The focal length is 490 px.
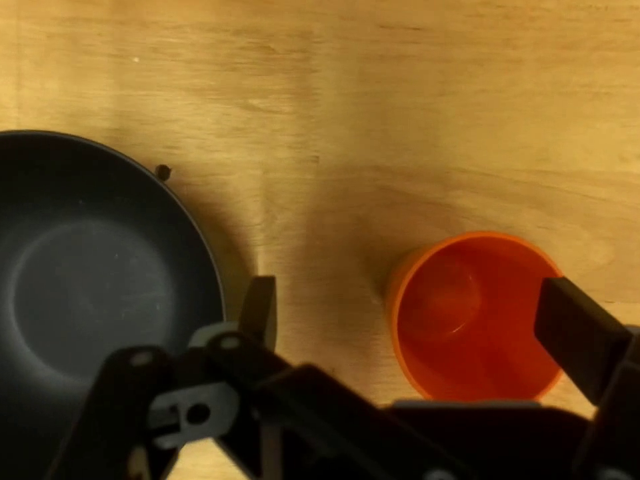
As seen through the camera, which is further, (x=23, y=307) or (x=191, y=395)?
(x=23, y=307)

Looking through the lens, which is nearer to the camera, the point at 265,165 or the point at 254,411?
the point at 254,411

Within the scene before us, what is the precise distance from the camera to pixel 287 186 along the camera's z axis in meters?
0.285

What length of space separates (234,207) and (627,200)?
0.232 m

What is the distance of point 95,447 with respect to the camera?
0.082m

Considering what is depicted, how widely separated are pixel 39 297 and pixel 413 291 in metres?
0.217

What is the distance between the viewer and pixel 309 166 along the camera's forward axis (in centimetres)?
28.4

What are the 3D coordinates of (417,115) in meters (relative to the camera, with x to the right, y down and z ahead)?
(0.057, -0.072, 0.284)

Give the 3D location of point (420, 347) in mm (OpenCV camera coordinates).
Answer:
(57, 62, 279)

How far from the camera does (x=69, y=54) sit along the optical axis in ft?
0.912

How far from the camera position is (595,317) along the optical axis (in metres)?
0.129

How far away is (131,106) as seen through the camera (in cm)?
28.0

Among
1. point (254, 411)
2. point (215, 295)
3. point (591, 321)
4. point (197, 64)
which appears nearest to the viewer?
point (254, 411)

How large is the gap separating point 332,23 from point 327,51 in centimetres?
1.6

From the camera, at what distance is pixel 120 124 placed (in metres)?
0.281

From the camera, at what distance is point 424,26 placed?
0.924 ft

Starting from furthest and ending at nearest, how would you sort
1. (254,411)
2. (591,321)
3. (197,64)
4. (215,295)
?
1. (197,64)
2. (215,295)
3. (591,321)
4. (254,411)

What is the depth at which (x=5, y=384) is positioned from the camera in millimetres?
275

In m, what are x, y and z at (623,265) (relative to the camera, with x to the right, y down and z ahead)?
(0.181, 0.015, 0.292)

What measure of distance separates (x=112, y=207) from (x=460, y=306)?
0.207m

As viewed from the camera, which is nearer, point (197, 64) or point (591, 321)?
point (591, 321)

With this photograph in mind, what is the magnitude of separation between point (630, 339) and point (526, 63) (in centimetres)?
21.2

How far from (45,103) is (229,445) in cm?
24.9
